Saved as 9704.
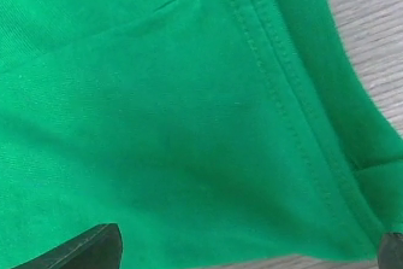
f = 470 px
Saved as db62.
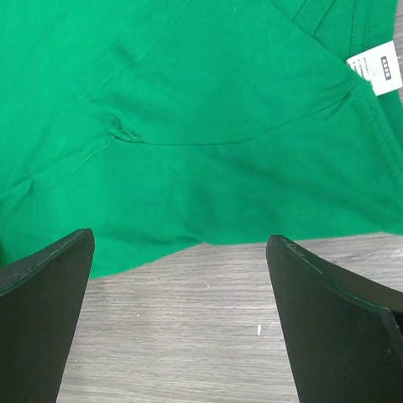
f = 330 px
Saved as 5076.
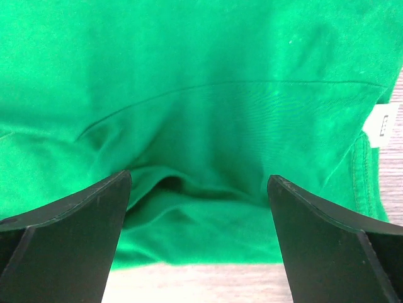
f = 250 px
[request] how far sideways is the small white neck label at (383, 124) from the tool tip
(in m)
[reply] right by 0.127
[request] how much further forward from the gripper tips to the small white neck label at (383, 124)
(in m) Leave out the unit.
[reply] 0.040
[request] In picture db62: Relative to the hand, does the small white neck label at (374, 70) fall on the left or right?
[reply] right
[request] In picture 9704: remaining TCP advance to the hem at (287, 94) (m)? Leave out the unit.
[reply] 0.045
